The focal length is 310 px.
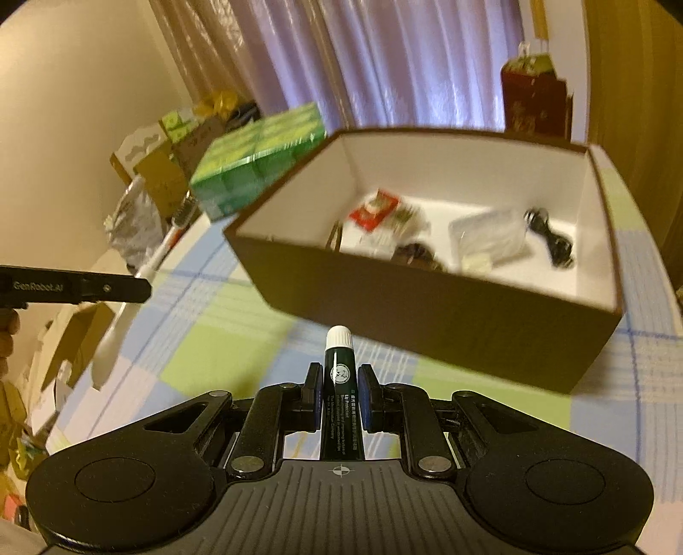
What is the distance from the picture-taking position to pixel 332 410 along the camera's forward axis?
0.105 meters

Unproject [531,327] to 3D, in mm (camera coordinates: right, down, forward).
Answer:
(125, 20, 182)

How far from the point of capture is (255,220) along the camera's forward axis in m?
0.330

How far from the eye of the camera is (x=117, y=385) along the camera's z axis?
0.357 meters

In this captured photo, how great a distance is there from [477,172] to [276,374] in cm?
33.9

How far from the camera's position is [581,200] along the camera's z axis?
291 mm

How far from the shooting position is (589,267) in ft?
0.754

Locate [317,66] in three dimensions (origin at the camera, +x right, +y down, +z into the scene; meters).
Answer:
(-0.106, -1.065, 1.203)

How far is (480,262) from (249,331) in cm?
26.4

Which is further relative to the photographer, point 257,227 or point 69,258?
point 69,258

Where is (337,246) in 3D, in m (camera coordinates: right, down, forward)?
(-0.005, -0.065, 0.418)

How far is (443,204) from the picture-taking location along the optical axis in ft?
1.378

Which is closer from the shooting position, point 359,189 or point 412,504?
point 412,504

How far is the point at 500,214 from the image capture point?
0.300m

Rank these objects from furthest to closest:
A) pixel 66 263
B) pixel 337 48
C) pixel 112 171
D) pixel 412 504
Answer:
pixel 112 171
pixel 66 263
pixel 337 48
pixel 412 504

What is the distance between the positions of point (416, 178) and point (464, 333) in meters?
0.270

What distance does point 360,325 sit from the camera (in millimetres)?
299

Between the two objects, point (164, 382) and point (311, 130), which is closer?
point (164, 382)

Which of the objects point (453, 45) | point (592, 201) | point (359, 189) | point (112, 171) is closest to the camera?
point (592, 201)

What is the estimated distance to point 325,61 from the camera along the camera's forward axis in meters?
1.173

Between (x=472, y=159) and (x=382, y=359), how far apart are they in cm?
26.6

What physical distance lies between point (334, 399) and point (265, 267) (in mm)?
217

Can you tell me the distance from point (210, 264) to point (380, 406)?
456mm
